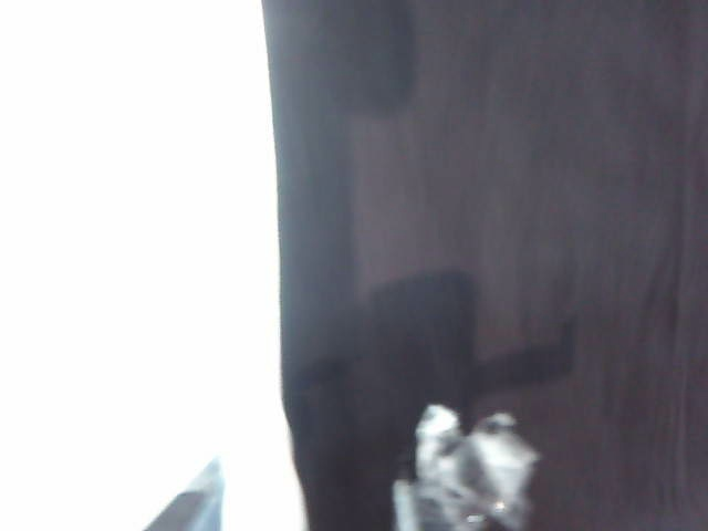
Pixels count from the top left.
Specify the displacement of the fingertips to the dark fabric at pixel column 492, row 179, resolved along the gripper's left-right, up-down and forward-back axes.
(A) 4.4 cm to the right, 3.3 cm up, 6.9 cm forward
(B) 4.4 cm to the left, 3.3 cm down, 6.9 cm forward
(C) 4.4 cm to the right, 3.3 cm down, 6.9 cm forward
(D) 4.4 cm to the left, 3.3 cm up, 6.9 cm forward
Answer: (A) 4.4 cm to the right, 3.3 cm up, 6.9 cm forward
